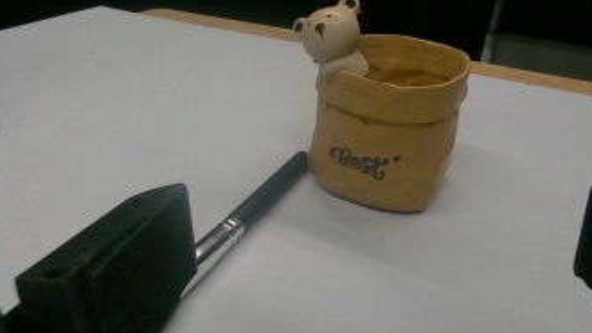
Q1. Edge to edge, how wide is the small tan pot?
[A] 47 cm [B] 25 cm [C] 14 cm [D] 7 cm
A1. D

